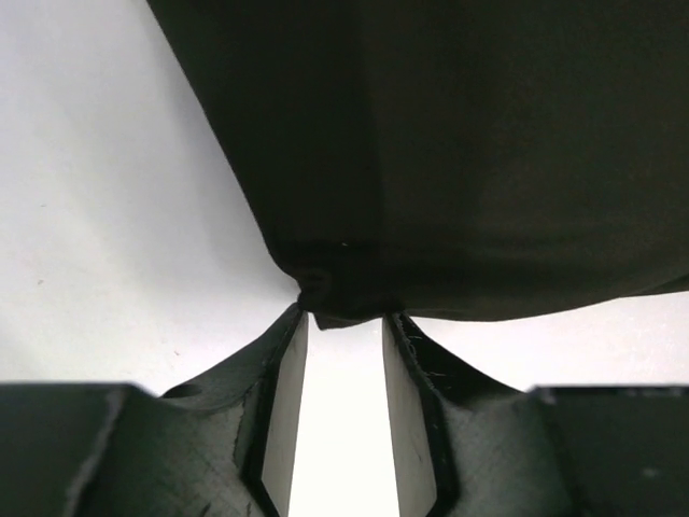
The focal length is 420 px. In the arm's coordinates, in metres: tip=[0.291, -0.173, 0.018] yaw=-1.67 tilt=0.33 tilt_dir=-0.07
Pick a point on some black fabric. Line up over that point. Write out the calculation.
Black fabric: at (465, 161)
Spot straight below the gripper: (342, 310)
Offset right in the image ≈ 0.037 m
Offset up in the image ≈ 0.054 m
Image right, in the arm's axes = (cos(yaw), sin(yaw)) = (cos(-1.67), sin(-1.67)) = (-0.099, -0.995)
Image up, in the arm's axes = (-sin(yaw), cos(yaw)) = (0.995, -0.099)
Move = offset right * image right + offset up * image up = 0.037 * (-0.099, -0.995) + 0.054 * (0.995, -0.099) = (0.050, -0.042) m
New position = tip + move = (0.291, -0.173) + (0.050, -0.042) = (0.341, -0.215) m
Length of the move = sqrt(0.050^2 + (-0.042)^2) = 0.065 m
Lined up before the move (within 0.02 m)? 0.065 >= 0.02, so no
